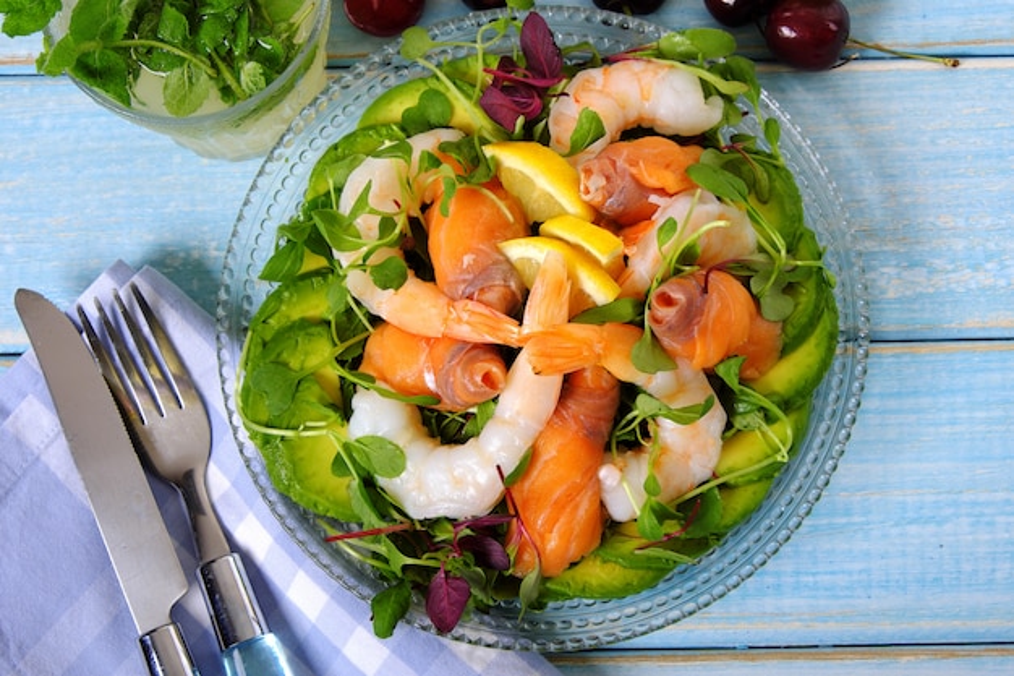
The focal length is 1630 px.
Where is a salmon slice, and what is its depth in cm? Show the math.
Location: (566, 479)
Edge pixels: (540, 571), (596, 367)
Size in pixels = √((596 - 540)² + (571 - 367)²) = 212 px
Physical size ≈ 7.4 cm
Distance = focal length × physical size / size in pixels = 1630 × 7.4 / 212 = 56.9 cm
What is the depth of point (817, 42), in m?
0.642
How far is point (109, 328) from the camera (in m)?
0.634
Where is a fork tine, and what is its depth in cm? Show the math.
Location: (149, 362)
Edge pixels: (114, 290), (169, 406)
Size in pixels = √((169 - 114)² + (406 - 290)²) = 128 px
Physical size ≈ 5.0 cm
Distance = focal length × physical size / size in pixels = 1630 × 5.0 / 128 = 63.7 cm
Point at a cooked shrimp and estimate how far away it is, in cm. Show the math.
Location: (485, 451)
Edge pixels: (400, 503), (569, 286)
Size in pixels = √((569 - 400)² + (503 - 286)²) = 275 px
Physical size ≈ 9.4 cm
Distance = focal length × physical size / size in pixels = 1630 × 9.4 / 275 = 55.7 cm
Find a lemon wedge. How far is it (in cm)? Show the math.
Location: (577, 269)
Edge pixels: (501, 242), (617, 295)
Size in pixels = √((617 - 501)² + (295 - 242)²) = 128 px
Physical size ≈ 4.4 cm
Distance = focal length × physical size / size in pixels = 1630 × 4.4 / 128 = 56.0 cm
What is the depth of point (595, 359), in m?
0.553
